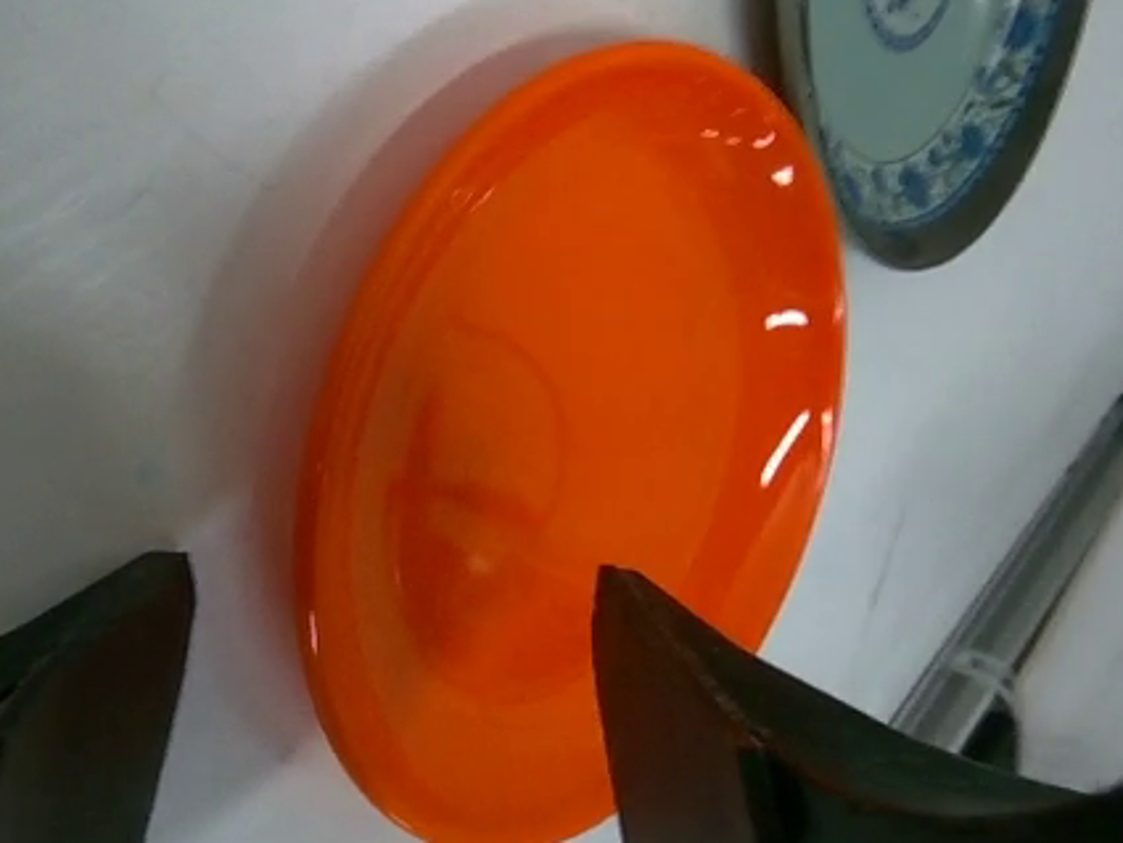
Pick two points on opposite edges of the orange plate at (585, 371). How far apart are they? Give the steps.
True span ≈ 14.6 cm
Opposite edges: (438, 841), (701, 52)
Span in the image = sqrt((701 - 438)^2 + (841 - 52)^2) = 832 px
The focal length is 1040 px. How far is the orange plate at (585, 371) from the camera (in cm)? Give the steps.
Distance from the camera = focal length * true span / span in the image = 1040 * 14.6 / 832 = 18.2 cm
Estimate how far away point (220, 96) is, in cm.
13.9
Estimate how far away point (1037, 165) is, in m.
0.332
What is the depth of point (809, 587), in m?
0.298
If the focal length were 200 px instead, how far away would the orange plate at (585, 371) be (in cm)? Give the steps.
Distance from the camera = focal length * true span / span in the image = 200 * 14.6 / 832 = 3.5 cm
